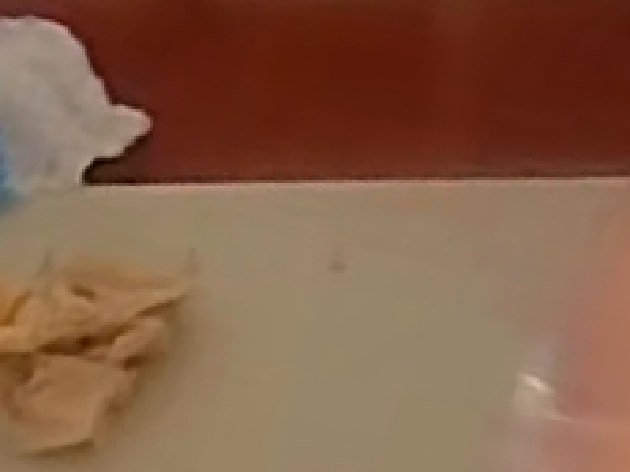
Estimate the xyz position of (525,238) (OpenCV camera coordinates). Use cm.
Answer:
(6.7, 0.1, 53.2)

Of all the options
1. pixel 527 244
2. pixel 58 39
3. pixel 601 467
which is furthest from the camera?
pixel 58 39

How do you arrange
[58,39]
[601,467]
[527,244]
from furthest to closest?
[58,39]
[527,244]
[601,467]

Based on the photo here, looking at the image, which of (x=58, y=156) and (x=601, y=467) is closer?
(x=601, y=467)

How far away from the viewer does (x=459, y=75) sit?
24.44 inches

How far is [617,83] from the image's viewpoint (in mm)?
619

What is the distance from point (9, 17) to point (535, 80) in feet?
0.647

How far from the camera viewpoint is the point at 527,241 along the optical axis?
0.532m

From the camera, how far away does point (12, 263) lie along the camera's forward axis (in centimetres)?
53.2

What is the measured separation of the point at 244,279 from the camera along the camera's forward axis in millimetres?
533

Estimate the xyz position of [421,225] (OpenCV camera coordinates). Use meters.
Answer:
(0.034, -0.003, 0.535)

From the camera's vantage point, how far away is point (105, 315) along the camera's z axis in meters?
0.486

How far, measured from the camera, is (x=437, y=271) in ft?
1.745

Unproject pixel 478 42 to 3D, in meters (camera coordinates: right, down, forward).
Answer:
(0.061, -0.072, 0.622)

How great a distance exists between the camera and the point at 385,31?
24.53 inches

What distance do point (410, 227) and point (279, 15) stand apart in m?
0.130

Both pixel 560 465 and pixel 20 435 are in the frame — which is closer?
pixel 560 465

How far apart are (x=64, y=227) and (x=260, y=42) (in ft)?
0.400

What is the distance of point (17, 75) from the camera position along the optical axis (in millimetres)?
580

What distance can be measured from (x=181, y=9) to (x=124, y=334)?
0.617 feet

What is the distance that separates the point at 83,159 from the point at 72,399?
0.114m

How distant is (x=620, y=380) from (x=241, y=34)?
1.340 feet

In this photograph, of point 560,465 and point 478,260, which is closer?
point 560,465
